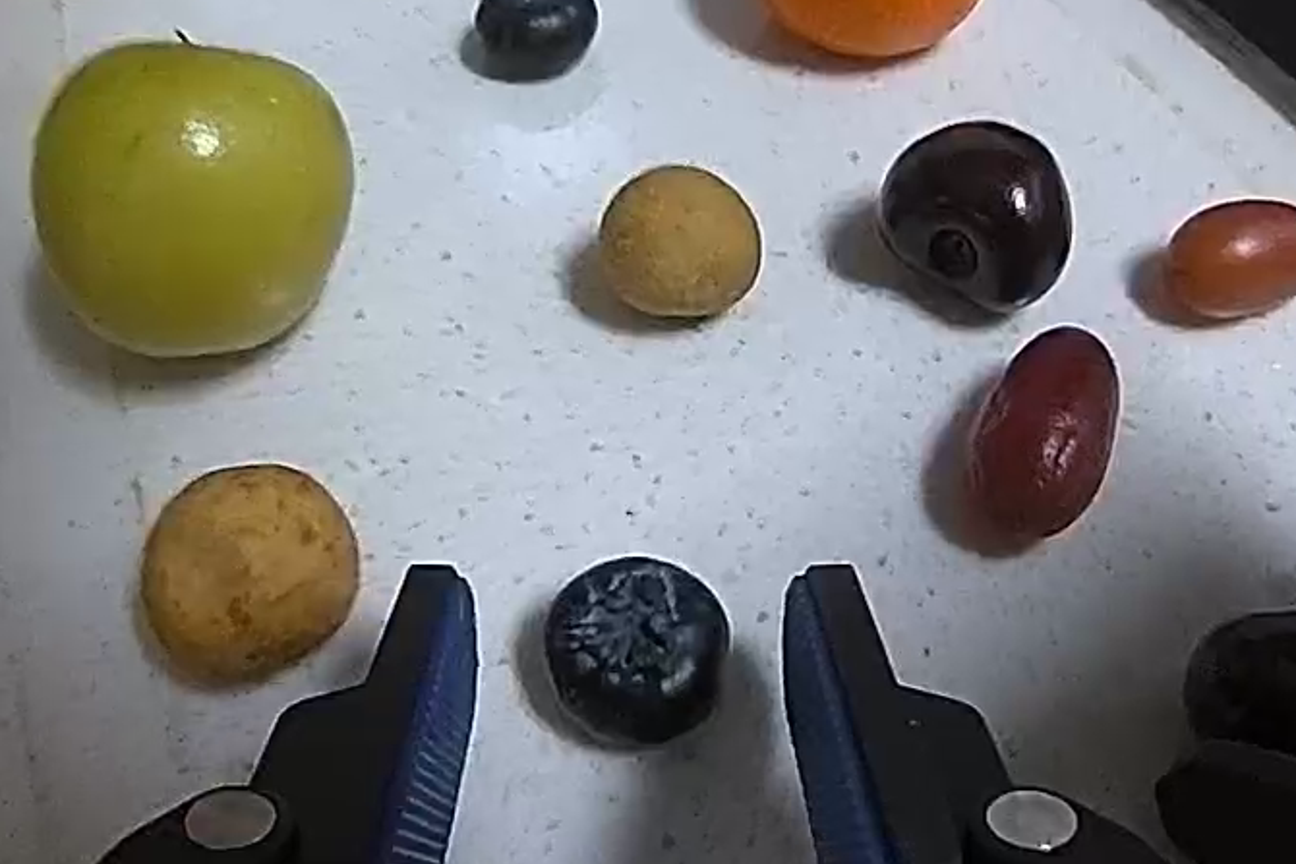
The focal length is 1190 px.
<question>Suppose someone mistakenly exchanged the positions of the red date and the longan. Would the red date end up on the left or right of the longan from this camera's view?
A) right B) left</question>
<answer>B</answer>
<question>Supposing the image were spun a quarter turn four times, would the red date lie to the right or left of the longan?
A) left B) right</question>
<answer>B</answer>
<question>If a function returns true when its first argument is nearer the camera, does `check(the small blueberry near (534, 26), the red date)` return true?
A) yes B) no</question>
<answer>B</answer>
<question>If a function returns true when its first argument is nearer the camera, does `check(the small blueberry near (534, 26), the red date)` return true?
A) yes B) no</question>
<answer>B</answer>
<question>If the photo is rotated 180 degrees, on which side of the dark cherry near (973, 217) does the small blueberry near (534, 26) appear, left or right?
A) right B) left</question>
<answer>A</answer>
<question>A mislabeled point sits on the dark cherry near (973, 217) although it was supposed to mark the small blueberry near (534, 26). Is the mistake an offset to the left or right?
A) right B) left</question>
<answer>A</answer>
